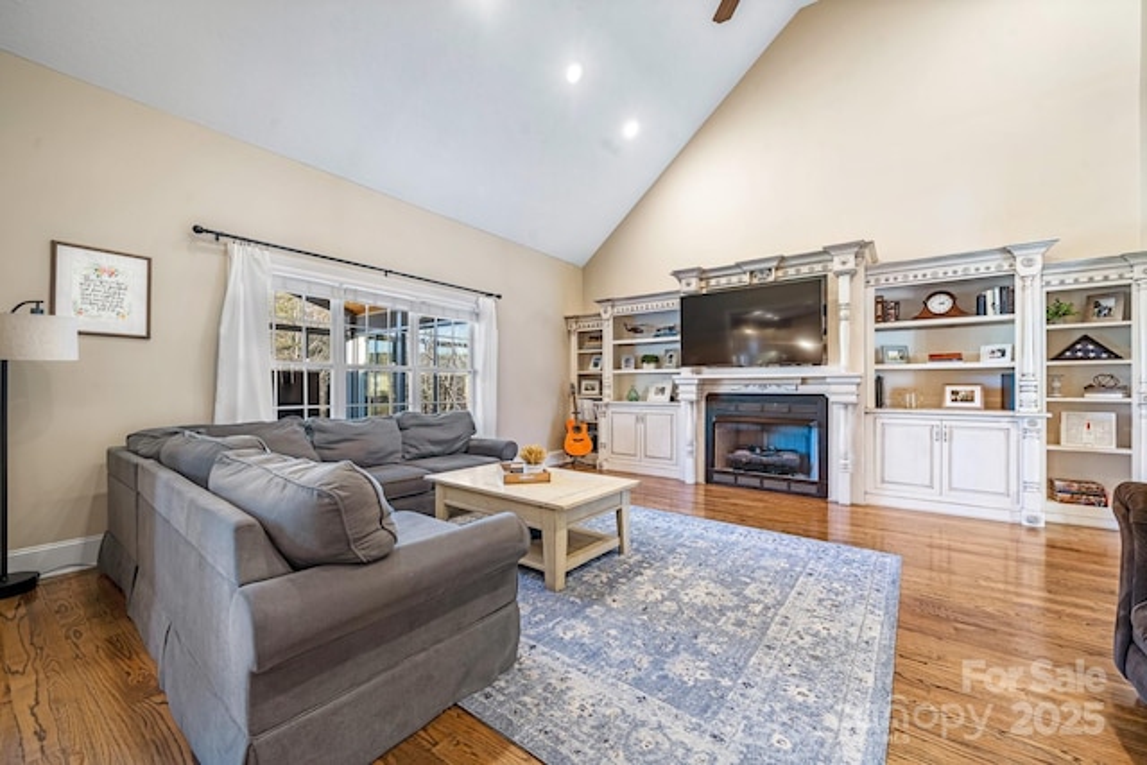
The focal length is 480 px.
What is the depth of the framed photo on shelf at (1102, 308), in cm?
368.2
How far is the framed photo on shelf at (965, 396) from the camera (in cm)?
410.2
